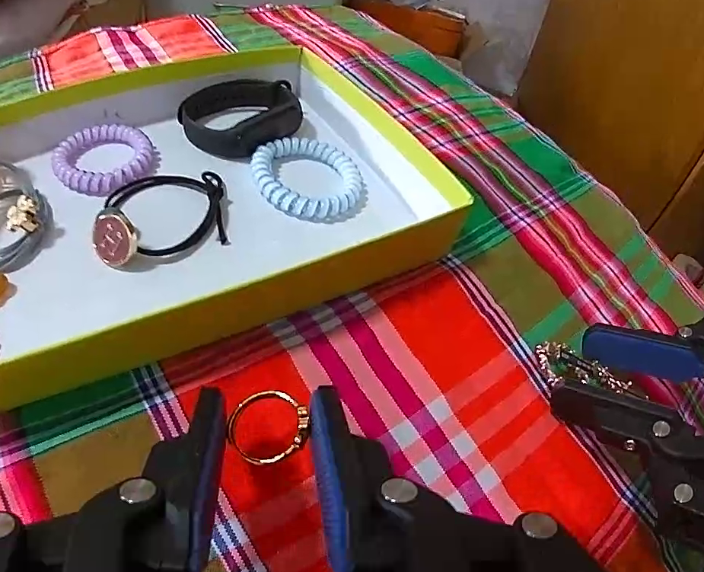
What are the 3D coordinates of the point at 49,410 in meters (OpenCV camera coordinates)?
(-0.097, 0.042, 0.126)

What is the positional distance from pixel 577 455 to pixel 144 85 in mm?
268

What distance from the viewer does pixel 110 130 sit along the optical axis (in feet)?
0.684

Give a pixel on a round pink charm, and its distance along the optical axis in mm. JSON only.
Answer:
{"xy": [114, 240], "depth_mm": 160}

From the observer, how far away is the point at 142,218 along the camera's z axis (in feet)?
0.602

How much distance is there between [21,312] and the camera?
0.467 feet

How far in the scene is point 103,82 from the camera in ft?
0.651

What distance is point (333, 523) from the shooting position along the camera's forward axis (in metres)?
0.079

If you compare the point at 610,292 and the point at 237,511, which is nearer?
the point at 237,511

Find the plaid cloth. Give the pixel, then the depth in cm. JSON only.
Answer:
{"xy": [425, 334], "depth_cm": 18.2}

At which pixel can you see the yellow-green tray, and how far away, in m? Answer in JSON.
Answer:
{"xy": [136, 334], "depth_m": 0.127}

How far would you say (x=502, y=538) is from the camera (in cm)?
7.3

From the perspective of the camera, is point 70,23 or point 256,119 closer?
point 256,119

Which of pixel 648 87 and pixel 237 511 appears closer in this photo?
pixel 237 511

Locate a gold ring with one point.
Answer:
[268,427]

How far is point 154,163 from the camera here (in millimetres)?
206

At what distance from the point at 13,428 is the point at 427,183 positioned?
194 mm

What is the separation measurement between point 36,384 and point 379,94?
0.263m

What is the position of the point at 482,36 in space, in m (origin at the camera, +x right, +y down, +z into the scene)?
(0.378, -0.660, 1.105)

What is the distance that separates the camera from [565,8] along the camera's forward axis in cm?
103.4

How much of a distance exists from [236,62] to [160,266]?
0.446 ft
